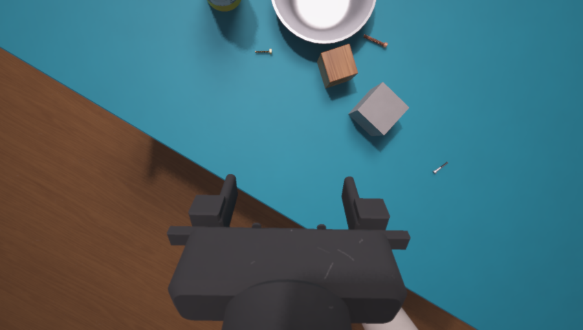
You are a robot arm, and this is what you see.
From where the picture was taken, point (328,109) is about 39.5 cm away.
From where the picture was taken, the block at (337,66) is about 35.1 cm away.
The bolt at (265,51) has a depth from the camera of 38.0 cm.
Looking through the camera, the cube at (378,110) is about 34.9 cm away.
